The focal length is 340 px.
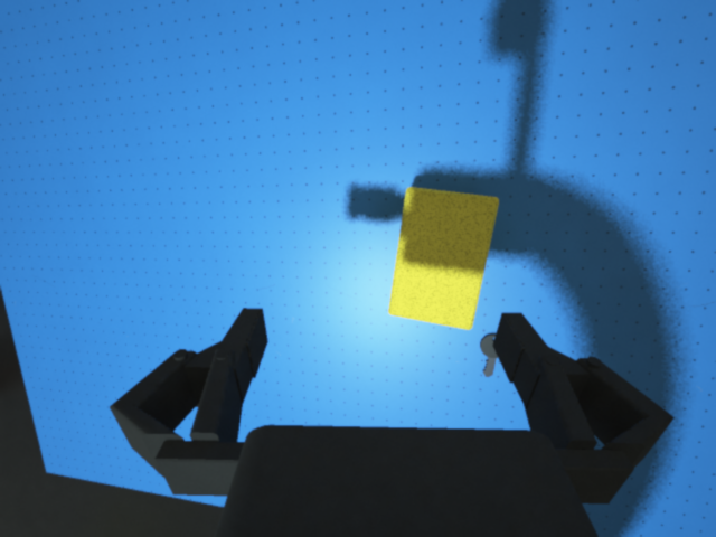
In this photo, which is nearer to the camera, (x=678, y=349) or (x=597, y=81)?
(x=597, y=81)

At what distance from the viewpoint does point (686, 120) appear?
233mm

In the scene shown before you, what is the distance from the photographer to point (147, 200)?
33.8 centimetres

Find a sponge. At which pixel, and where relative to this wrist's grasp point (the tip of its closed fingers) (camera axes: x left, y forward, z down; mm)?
(442, 256), offset (-53, 100, -36)

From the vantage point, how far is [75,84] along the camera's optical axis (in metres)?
0.329

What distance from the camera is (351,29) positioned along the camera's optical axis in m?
0.266

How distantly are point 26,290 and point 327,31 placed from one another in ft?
1.447

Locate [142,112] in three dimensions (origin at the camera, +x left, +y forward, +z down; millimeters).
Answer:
(202, 319, -146)

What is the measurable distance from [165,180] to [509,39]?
318mm

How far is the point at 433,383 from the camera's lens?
31.3 cm

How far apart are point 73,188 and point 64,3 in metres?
0.168

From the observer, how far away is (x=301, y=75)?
282 millimetres

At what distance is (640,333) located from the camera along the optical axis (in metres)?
0.267

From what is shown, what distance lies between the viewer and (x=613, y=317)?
268 millimetres

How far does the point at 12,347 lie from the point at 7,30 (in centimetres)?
158.4

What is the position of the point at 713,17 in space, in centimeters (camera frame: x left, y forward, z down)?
(-22.9, 21.9, -16.2)

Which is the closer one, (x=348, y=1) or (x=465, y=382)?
(x=348, y=1)

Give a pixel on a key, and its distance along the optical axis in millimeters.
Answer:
(489, 354), 292 millimeters
